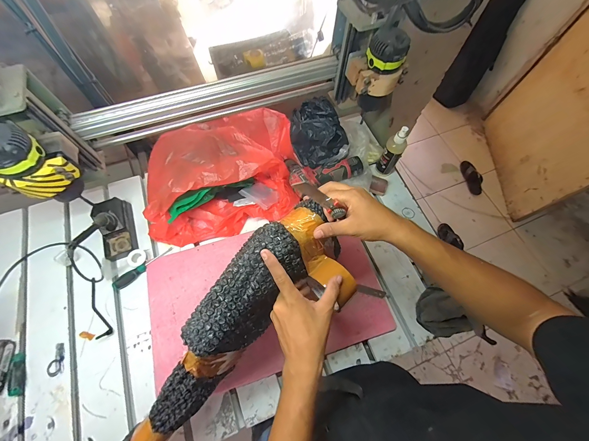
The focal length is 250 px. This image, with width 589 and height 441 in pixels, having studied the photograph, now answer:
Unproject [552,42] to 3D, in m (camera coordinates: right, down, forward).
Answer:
(1.388, -0.956, 1.365)

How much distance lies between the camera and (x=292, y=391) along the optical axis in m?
0.33

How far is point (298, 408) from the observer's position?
31.9 centimetres

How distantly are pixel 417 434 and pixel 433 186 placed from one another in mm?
1621

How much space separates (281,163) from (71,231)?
59.6 cm

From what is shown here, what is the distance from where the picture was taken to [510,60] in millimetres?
1561

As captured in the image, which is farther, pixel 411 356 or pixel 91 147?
pixel 411 356

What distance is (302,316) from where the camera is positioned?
0.36 m

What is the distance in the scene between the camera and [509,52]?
1536 mm

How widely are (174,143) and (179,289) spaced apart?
1.158 ft

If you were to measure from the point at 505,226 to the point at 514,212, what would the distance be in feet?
0.32

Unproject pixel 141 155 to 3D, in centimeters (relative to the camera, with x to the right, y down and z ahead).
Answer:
(-49.3, -21.1, 81.9)

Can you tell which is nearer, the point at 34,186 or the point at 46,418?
the point at 34,186

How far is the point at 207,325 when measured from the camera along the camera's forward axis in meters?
0.35

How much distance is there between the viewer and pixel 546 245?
1483 millimetres

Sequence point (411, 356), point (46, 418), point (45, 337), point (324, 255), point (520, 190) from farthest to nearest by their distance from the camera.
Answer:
point (520, 190), point (411, 356), point (45, 337), point (46, 418), point (324, 255)

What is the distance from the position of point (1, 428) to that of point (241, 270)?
2.097 ft

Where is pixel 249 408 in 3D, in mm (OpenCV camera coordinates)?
(-95, 400, 538)

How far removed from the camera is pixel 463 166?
1.67 m

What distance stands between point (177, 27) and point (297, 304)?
4.101ft

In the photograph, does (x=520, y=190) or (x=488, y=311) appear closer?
(x=488, y=311)

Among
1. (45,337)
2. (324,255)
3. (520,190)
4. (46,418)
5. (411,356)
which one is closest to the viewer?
(324,255)

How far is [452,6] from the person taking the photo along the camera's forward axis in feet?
2.69
